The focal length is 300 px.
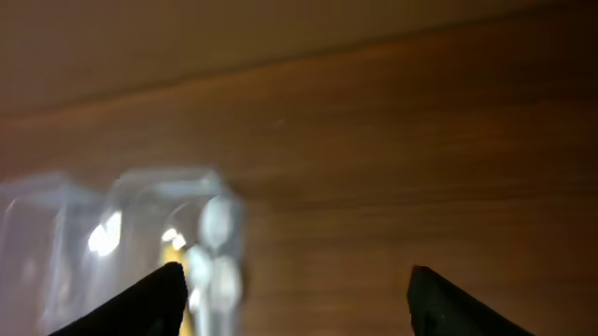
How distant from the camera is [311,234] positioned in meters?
0.372

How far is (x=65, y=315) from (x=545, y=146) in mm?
639

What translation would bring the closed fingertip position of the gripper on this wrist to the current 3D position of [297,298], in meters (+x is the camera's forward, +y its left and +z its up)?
(0.257, -0.002, -0.118)

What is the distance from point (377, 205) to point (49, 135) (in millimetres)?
536

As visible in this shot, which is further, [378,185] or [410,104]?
[410,104]

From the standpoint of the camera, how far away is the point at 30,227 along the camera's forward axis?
1.478 ft

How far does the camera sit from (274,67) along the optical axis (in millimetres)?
460

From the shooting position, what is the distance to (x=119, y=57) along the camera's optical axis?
0.440m

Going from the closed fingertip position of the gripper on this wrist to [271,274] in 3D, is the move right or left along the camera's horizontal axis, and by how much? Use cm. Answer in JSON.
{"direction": "left", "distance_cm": 3.0}

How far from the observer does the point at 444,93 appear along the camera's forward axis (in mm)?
397

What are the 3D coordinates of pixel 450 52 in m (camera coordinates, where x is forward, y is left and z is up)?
(0.415, -0.213, 0.158)

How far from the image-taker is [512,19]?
41.3 centimetres

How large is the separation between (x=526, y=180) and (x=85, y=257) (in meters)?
0.574

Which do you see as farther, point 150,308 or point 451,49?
point 451,49

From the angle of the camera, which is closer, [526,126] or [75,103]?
[526,126]

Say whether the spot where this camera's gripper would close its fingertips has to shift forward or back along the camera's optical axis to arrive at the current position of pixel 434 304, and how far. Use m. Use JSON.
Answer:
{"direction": "back", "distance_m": 0.018}

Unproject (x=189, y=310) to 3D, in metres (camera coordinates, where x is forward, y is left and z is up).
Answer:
(0.361, 0.128, -0.172)

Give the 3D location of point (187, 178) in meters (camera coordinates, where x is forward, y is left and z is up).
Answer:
(0.427, 0.154, -0.017)

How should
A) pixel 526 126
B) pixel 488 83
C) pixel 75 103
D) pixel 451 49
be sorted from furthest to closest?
1. pixel 75 103
2. pixel 451 49
3. pixel 488 83
4. pixel 526 126

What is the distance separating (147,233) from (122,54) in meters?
0.260

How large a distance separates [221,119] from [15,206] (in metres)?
0.354

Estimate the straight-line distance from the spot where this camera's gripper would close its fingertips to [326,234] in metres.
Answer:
0.280

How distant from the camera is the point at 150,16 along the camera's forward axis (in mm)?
374

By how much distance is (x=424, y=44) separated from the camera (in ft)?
1.397

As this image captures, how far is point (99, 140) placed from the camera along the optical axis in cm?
47.8

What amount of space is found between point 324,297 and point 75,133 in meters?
0.467

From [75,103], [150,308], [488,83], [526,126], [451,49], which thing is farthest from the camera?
[75,103]
